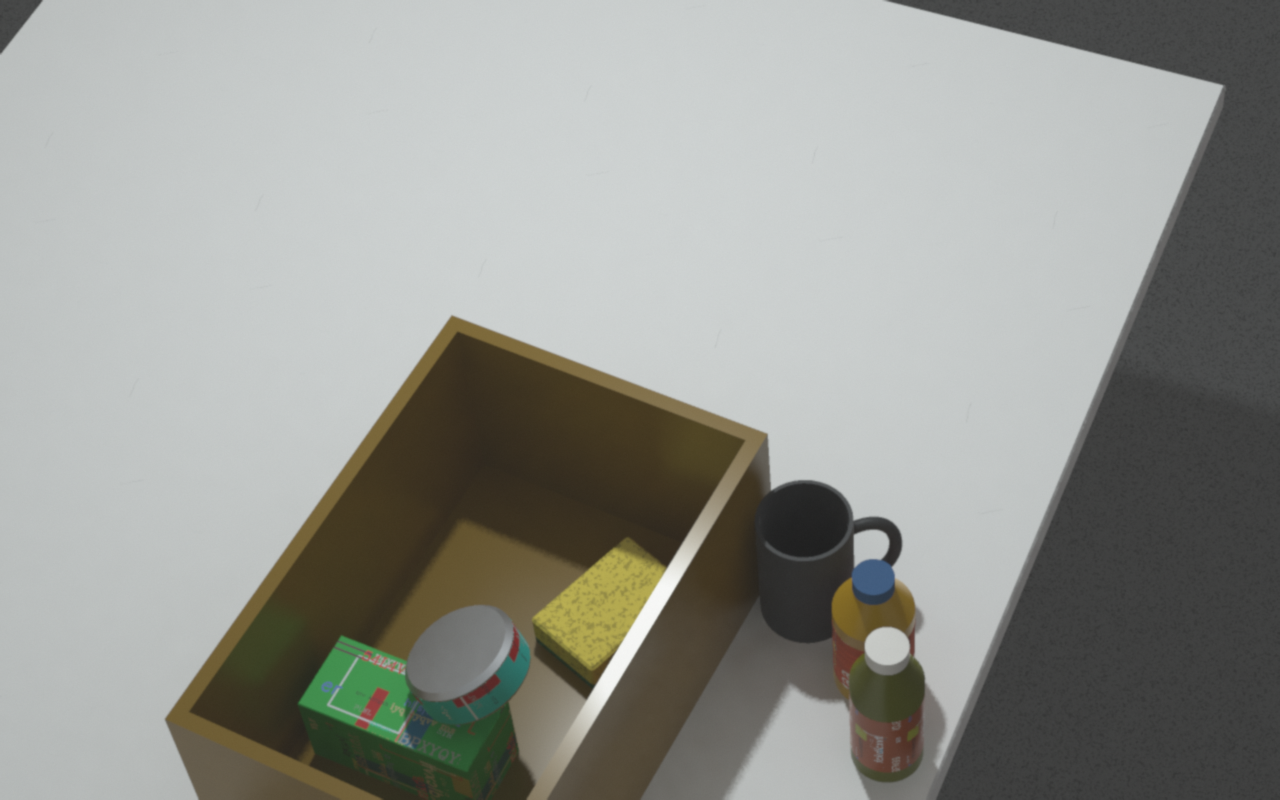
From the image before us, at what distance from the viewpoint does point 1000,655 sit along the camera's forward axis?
2.67 meters

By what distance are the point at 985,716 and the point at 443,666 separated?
94.9 cm

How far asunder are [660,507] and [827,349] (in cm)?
22.4

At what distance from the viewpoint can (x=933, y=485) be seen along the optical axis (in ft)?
6.67

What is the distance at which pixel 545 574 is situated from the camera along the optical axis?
200.6cm

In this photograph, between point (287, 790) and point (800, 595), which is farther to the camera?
point (800, 595)

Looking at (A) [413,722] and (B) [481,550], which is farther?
(B) [481,550]

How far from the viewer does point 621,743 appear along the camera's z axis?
1.80 metres

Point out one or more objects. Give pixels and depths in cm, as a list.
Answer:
- bottle (887, 708): 180.1 cm
- can (467, 665): 181.3 cm

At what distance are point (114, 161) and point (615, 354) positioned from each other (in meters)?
0.50

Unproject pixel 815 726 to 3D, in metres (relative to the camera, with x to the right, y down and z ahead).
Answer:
(0.127, 0.236, 1.912)

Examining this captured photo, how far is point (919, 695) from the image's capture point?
1807 mm

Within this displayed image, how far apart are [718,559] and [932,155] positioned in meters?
0.53

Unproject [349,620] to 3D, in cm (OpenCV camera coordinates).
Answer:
(-21.4, 16.2, 194.3)

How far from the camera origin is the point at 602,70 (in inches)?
91.68

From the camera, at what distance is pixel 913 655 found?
189.9 centimetres

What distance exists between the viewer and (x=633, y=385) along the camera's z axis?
1.90m
